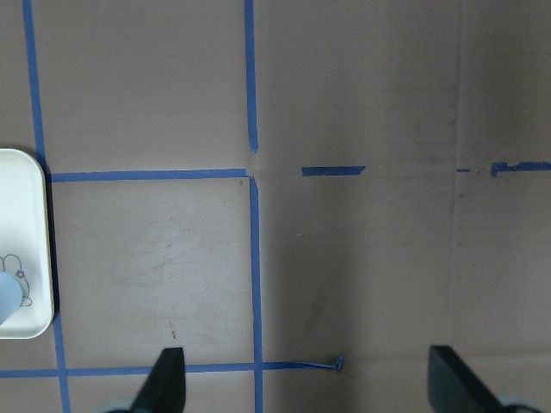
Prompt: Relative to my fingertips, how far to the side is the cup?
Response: left: 31.4 cm

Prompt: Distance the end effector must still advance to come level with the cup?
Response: 28.3 cm

